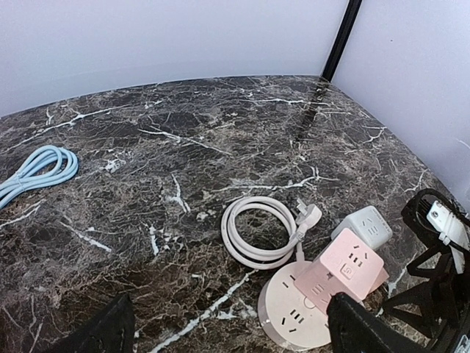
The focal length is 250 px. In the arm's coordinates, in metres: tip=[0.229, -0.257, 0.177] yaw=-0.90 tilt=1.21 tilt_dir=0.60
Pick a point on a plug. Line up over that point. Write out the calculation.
Plug: pixel (309, 216)
Where the gripper would land: (200, 349)
Error right in the image: about 0.127 m
Error up in the image: about 0.156 m
Image right, in the arm's axes = (cos(yaw), sin(yaw)) = (cos(-0.90), sin(-0.90)) = (0.622, -0.783)
Image up, in the arm's axes = (-sin(yaw), cos(yaw)) = (0.783, 0.622)
Move = error right * image right + error up * image up = 0.127 * (0.622, -0.783) + 0.156 * (0.783, 0.622) = (0.201, -0.002) m
Goal = tip + move = (0.229, -0.257) + (0.201, -0.002) = (0.430, -0.259) m
Distance to move = sqrt(0.201^2 + (-0.002)^2) = 0.201 m
Already lined up (within 0.02 m)? 0.201 >= 0.02, so no
